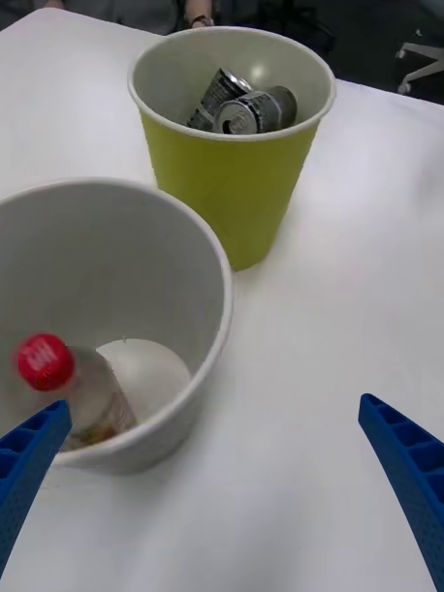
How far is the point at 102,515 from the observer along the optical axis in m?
0.367

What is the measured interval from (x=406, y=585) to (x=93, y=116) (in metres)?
0.826

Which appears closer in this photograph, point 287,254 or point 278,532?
point 278,532

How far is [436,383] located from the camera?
45.7 cm

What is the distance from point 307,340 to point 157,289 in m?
0.210

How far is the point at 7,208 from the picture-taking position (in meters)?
0.280

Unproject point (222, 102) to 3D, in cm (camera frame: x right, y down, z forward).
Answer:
(0.0, -22.5, 44.2)

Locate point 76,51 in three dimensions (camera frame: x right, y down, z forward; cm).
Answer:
(-33.2, -55.5, 86.3)

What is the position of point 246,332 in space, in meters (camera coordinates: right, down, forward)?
(0.031, 0.047, 0.483)

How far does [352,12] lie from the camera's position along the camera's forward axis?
2.699 m

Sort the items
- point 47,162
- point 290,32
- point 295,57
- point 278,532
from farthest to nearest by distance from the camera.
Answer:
point 290,32 > point 47,162 > point 295,57 > point 278,532

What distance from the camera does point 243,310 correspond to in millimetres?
500

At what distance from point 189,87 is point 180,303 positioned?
0.275m

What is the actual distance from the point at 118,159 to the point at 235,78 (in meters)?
0.284

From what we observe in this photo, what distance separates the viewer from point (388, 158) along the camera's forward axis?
68.6 cm

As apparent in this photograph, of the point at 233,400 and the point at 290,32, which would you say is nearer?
the point at 233,400

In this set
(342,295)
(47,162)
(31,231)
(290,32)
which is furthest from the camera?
(290,32)

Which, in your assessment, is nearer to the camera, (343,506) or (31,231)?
(31,231)

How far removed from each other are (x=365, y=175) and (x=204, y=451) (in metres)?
0.524

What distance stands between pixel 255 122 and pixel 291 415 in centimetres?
31.6

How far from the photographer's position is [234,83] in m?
0.440

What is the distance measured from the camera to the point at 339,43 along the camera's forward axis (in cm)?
244.1

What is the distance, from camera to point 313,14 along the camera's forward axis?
249.5 cm
